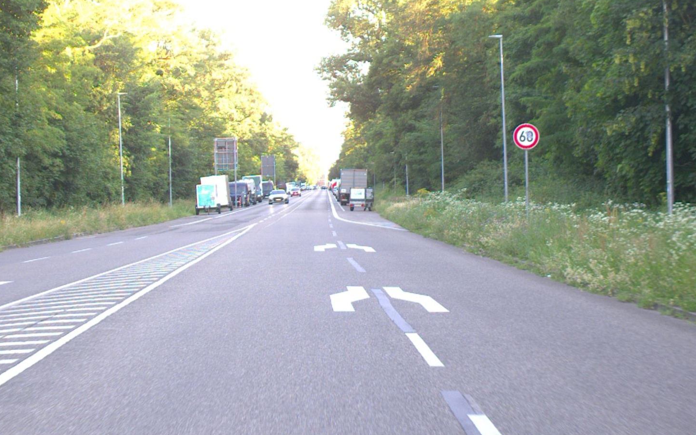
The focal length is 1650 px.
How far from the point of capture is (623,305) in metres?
22.8

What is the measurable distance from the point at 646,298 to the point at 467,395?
997 centimetres

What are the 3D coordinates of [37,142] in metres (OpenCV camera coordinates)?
(-13.91, -3.34, 73.56)

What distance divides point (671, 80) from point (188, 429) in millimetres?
33972

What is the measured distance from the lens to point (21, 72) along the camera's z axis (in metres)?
62.9

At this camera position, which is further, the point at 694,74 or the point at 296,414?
the point at 694,74

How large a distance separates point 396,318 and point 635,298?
3971 mm

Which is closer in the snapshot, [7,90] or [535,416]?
[535,416]

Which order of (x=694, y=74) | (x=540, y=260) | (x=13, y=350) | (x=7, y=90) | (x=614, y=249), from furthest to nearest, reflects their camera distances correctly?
(x=7, y=90), (x=694, y=74), (x=540, y=260), (x=614, y=249), (x=13, y=350)

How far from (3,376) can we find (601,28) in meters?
38.7

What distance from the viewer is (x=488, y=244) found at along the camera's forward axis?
42188 millimetres

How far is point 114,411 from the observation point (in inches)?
460

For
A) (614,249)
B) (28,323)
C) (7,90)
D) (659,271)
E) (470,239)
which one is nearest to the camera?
(28,323)

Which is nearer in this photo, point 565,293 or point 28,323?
point 28,323

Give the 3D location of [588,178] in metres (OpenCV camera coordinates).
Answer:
(9.22, -1.49, 63.34)

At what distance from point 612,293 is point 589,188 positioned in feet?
122

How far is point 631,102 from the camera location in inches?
1831

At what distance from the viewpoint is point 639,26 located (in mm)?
41557

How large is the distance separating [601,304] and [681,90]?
20755mm

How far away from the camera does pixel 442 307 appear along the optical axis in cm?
2214

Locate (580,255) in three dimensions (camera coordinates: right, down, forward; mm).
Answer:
(4319, 701, 30646)

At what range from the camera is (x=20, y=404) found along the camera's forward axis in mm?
11910

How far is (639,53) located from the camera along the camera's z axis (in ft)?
136
